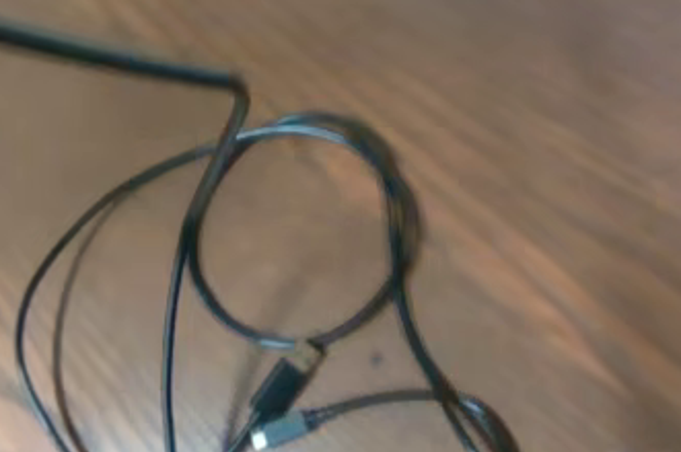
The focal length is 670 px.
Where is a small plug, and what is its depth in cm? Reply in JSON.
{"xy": [291, 426], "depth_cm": 30.7}
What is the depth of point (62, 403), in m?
0.352
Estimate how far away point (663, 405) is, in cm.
26.6
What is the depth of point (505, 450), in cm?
27.9
